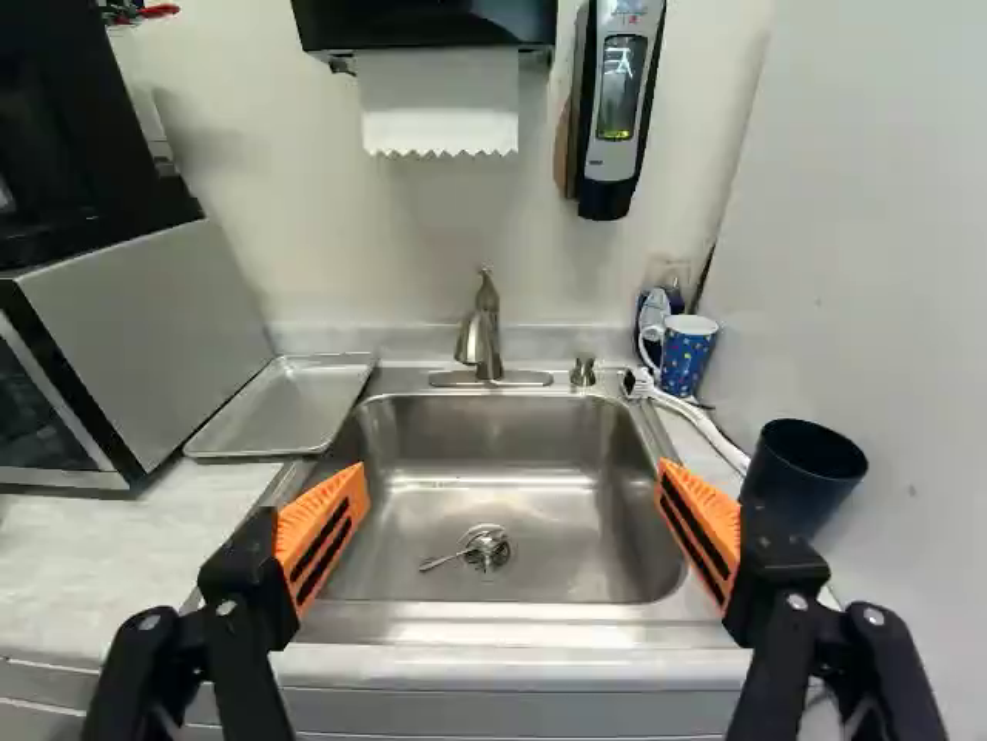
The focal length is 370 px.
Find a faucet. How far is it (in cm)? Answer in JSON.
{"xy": [478, 343], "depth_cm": 51.0}
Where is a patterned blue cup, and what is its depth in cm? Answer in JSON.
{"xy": [690, 332], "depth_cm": 62.6}
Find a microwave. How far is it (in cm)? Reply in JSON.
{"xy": [131, 338], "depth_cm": 49.5}
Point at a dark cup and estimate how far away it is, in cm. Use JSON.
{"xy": [804, 477], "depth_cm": 32.8}
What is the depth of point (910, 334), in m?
0.314
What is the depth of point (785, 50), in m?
0.470
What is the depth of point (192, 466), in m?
0.577
